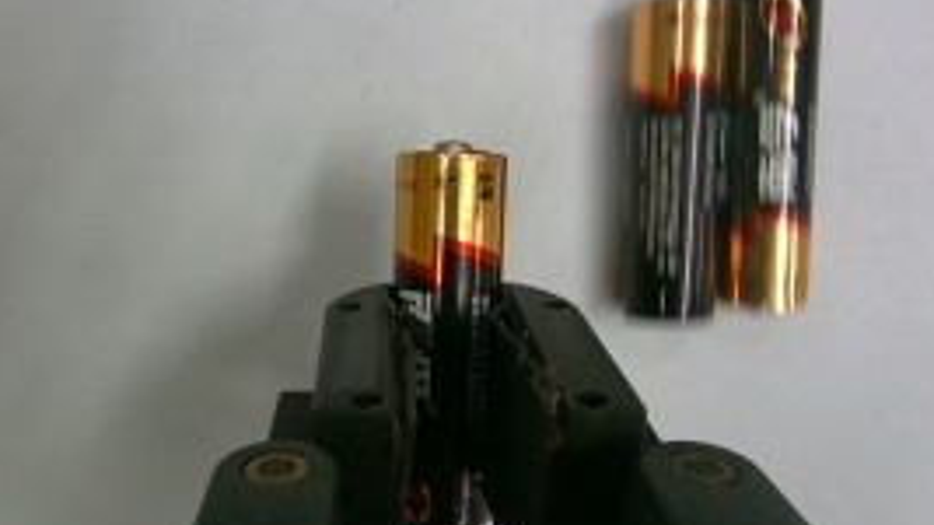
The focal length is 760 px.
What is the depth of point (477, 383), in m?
0.091
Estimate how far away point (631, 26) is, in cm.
12.2
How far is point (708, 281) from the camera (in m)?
0.121
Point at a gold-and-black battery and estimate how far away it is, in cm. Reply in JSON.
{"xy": [774, 5], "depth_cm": 11.4}
